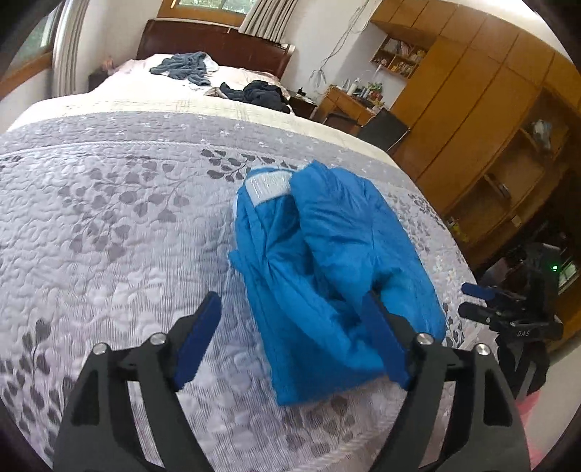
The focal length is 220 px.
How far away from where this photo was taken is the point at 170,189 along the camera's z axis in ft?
0.91

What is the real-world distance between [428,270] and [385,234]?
0.950 ft

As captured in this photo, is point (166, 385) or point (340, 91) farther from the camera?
point (340, 91)

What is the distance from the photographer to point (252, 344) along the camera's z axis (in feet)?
0.67

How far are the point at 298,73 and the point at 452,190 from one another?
2314mm

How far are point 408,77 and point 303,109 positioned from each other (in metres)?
1.43

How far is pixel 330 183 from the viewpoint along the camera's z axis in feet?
0.69

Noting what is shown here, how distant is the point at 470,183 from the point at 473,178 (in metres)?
0.05

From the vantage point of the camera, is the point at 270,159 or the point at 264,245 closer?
the point at 264,245

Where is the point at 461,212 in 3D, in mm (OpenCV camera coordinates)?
(1372, -217, 1420)

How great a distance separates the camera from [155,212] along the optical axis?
244 mm

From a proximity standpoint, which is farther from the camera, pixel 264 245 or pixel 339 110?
pixel 339 110

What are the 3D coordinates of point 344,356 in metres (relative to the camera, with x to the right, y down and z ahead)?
(0.032, 0.073, 0.123)

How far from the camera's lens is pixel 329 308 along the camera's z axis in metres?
0.15

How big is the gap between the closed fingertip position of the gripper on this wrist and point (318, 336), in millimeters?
36

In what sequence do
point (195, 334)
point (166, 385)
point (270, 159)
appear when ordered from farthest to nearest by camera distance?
point (270, 159) → point (195, 334) → point (166, 385)

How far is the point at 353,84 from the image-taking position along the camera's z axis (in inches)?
91.56

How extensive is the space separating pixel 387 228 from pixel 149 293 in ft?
0.90

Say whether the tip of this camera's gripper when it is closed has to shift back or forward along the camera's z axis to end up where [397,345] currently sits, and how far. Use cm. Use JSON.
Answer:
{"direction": "back", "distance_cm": 5.7}

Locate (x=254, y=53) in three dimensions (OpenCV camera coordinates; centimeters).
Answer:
(-43.3, -213.2, 188.2)

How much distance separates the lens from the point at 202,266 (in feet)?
0.76

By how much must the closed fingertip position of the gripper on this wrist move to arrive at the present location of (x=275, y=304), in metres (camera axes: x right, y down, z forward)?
(-0.015, 0.021, 0.056)

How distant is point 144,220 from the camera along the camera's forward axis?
0.23 meters

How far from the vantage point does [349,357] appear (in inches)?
4.79

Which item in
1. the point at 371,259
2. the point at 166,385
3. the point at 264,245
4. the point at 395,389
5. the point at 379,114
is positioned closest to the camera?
the point at 166,385

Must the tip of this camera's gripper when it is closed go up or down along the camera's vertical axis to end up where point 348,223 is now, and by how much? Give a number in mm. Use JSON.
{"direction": "up", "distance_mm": 49}

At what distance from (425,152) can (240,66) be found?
2.17 m
